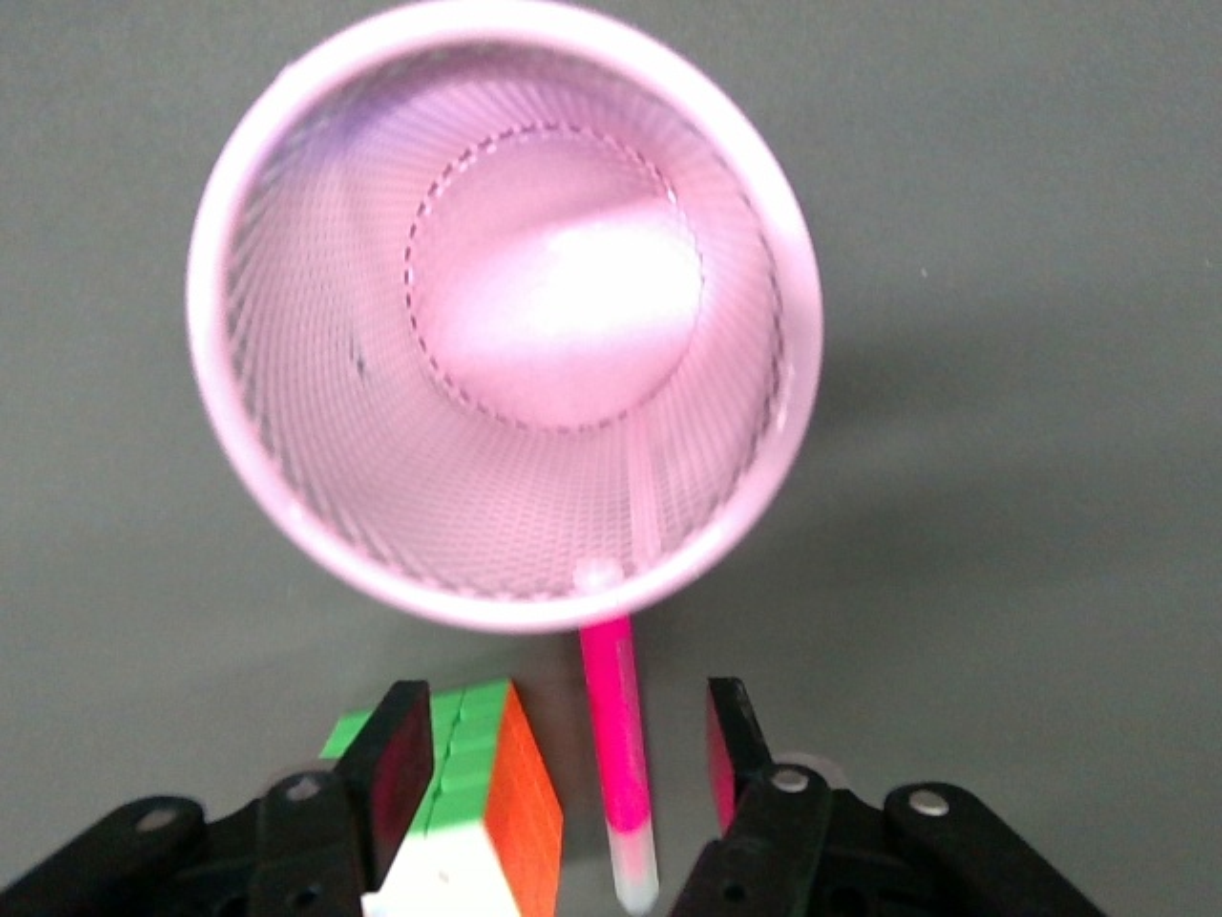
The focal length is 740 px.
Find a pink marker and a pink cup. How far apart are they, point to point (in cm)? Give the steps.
Pink marker: pixel (615, 736), depth: about 22.1 cm
Pink cup: pixel (249, 449), depth: about 10.6 cm
Difference in the image plane: about 9.8 cm
Depth difference = 22.1 - 10.6 = 11.5 cm
Total distance = sqrt(difference in the image plane^2 + depth difference^2) = sqrt(9.8^2 + 11.5^2) = 15.1 cm
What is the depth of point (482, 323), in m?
0.19
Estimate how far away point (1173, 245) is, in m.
0.19
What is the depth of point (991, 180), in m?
0.18
